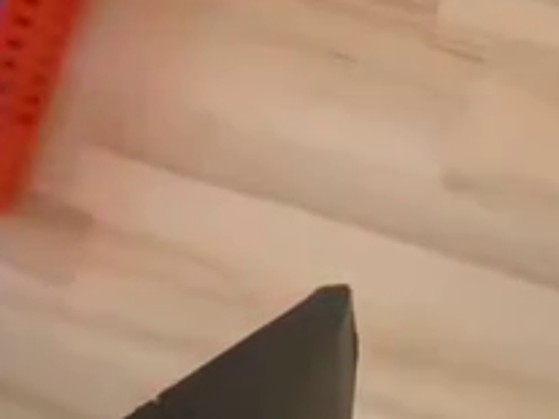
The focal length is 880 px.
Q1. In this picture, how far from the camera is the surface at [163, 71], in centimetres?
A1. 32.1 centimetres

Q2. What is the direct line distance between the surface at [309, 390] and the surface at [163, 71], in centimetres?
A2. 25.0 centimetres

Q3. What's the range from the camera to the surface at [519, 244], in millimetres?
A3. 284 millimetres

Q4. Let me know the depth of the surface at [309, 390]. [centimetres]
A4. 8.3 centimetres

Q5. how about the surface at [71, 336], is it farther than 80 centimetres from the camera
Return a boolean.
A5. false

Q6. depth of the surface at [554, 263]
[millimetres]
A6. 281 millimetres

